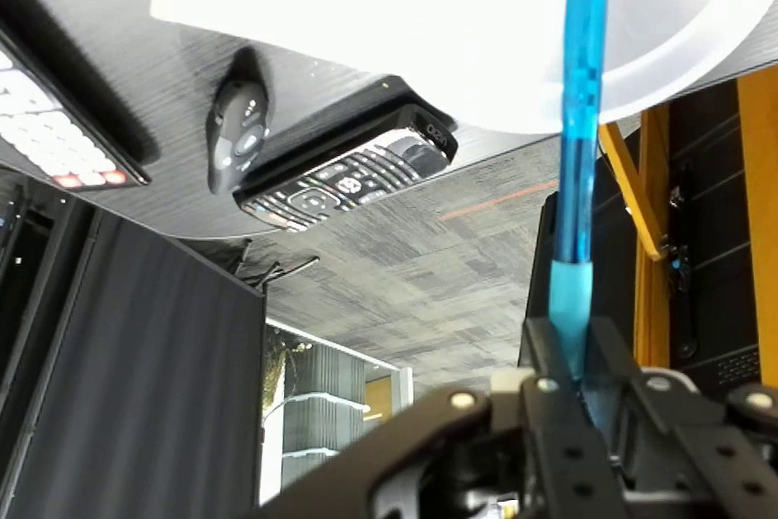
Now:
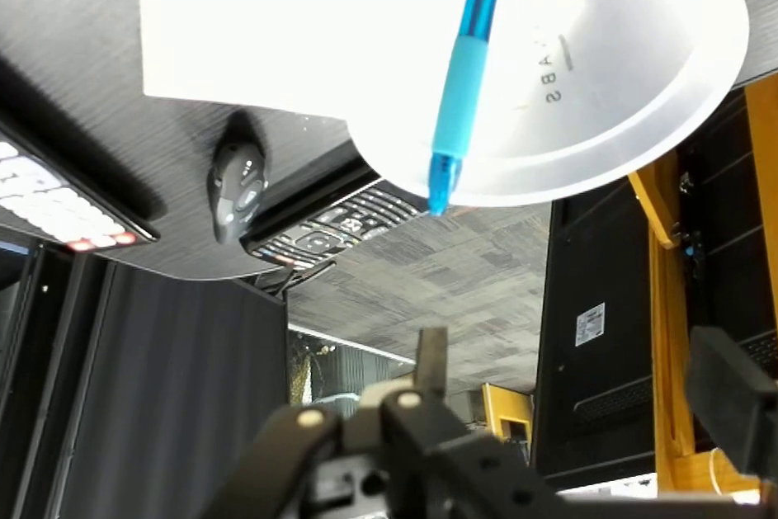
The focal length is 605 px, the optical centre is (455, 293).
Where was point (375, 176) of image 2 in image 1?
[381, 130]
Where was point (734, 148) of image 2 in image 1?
[725, 167]
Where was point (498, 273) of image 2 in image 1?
[481, 281]
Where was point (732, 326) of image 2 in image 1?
[711, 340]
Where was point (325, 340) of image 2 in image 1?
[302, 337]
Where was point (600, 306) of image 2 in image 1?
hidden
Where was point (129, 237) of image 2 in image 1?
[120, 176]
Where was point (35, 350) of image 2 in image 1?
[3, 323]
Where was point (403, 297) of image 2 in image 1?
[385, 299]
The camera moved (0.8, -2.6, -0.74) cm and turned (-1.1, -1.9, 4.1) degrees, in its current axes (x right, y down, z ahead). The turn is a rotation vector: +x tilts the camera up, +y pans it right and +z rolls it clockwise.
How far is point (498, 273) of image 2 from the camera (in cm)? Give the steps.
In image 1: (481, 281)
Lens distortion: small
Corrected for the turn = (481, 281) rotated by (1.1, 1.9, -4.1) degrees = (500, 267)
Shift in y = 267 − 273 = -6 px, too small to triangulate
Depth ≈ 282.5 cm
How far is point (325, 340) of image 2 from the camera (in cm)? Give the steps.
In image 1: (302, 337)
Lens distortion: small
Corrected for the turn = (302, 337) rotated by (1.1, 1.9, -4.1) degrees = (326, 335)
Shift in y = 335 − 340 = -5 px, too small to triangulate
Depth ≈ 348.0 cm
